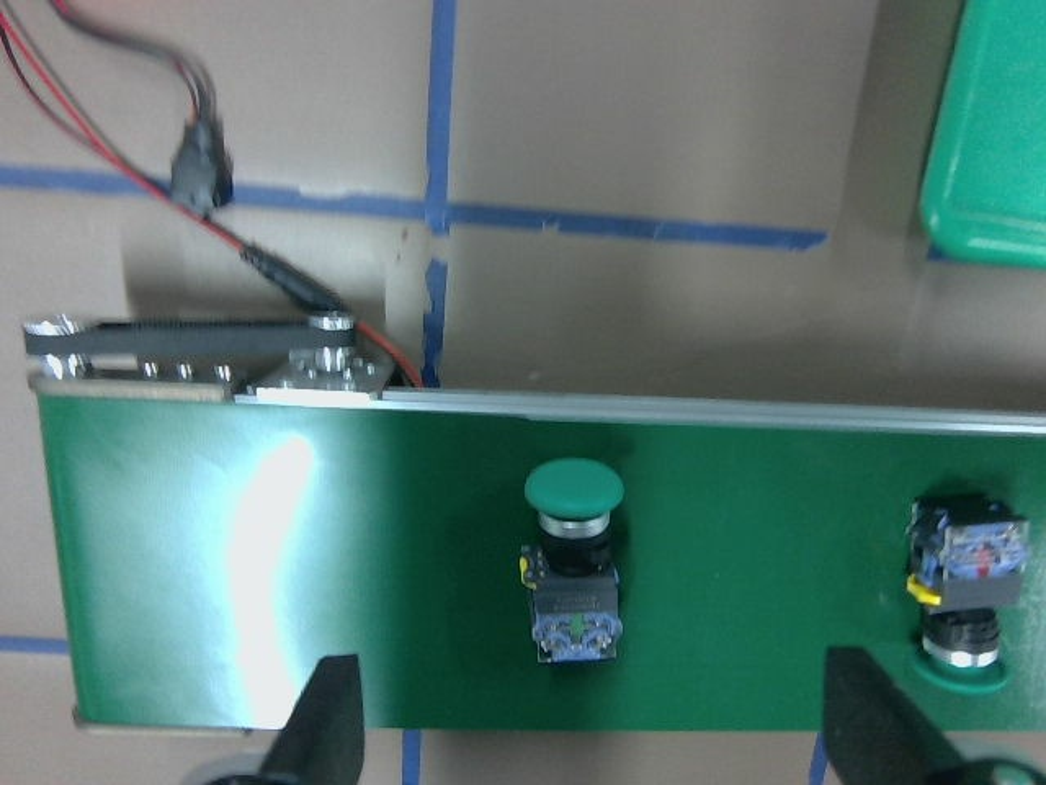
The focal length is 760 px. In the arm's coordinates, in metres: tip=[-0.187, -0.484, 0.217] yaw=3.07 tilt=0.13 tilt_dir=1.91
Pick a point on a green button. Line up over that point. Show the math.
Green button: at (572, 489)
Where the gripper would land: (540, 453)
Gap right in the image ~ 0.012 m
Gap up in the image ~ -0.013 m
Image right, in the arm's axes = (cos(yaw), sin(yaw)) = (cos(3.07), sin(3.07)) = (-0.997, 0.072)
Image up, in the arm's axes = (-sin(yaw), cos(yaw)) = (-0.072, -0.997)
Move = gap right * image right + gap up * image up = 0.012 * (-0.997, 0.072) + (-0.013) * (-0.072, -0.997) = (-0.011, 0.014) m
Goal = tip + move = (-0.187, -0.484) + (-0.011, 0.014) = (-0.198, -0.470) m
Length of the move = sqrt((-0.011)**2 + 0.014**2) = 0.018 m
Lined up before moving (within 0.02 m)? 0.018 < 0.02, so yes
